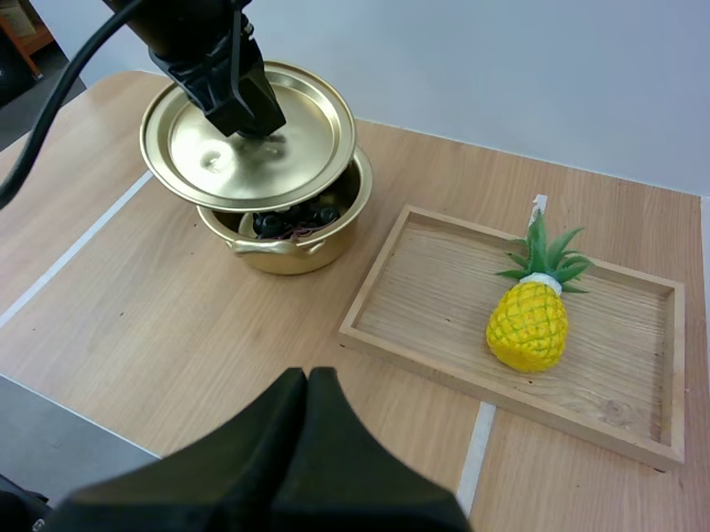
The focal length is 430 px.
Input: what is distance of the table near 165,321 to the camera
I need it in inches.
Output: I'd say 15.7 in.
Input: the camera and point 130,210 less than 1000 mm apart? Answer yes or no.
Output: yes
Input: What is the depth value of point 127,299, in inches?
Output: Approximately 16.4 in.
